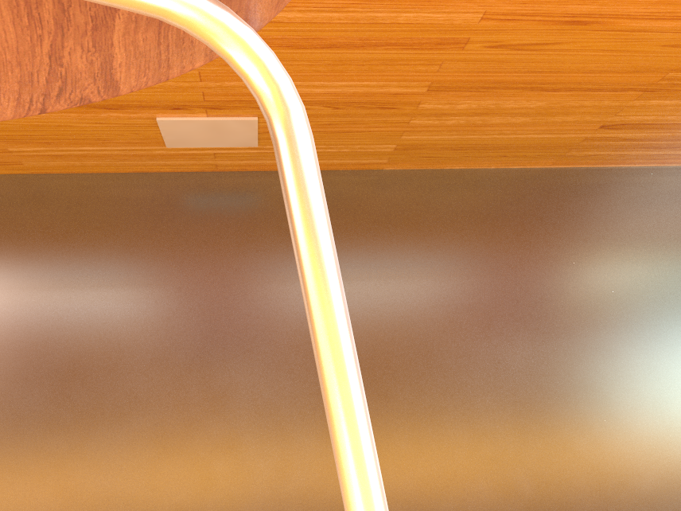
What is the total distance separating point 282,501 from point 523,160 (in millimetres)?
582

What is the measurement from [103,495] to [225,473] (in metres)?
0.16

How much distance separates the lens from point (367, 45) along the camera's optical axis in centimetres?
66

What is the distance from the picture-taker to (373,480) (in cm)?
20

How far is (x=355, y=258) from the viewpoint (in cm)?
101

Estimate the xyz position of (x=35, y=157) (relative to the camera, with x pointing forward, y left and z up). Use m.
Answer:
(0.91, 0.40, 0.13)

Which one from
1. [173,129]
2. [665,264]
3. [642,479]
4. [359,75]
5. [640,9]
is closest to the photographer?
[640,9]

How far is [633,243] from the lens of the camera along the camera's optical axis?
1.06 metres

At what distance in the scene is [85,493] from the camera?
91 centimetres

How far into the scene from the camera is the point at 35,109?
0.72ft

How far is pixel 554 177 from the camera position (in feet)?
3.49

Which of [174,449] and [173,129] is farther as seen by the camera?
[174,449]

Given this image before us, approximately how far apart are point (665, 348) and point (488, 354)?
0.87 ft

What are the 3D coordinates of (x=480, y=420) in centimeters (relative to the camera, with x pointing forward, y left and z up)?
(98, -19, -23)

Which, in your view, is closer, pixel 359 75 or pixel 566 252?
pixel 359 75

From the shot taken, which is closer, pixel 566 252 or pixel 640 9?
pixel 640 9

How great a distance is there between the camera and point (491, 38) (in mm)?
656

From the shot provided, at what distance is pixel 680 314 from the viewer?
105cm

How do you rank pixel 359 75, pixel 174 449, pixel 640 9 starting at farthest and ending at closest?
pixel 174 449
pixel 359 75
pixel 640 9

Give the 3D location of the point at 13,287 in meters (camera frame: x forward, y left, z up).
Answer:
(0.95, 0.44, -0.04)

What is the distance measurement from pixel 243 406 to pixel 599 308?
53cm

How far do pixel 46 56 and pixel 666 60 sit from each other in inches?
26.7

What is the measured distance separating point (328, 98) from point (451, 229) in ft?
1.11
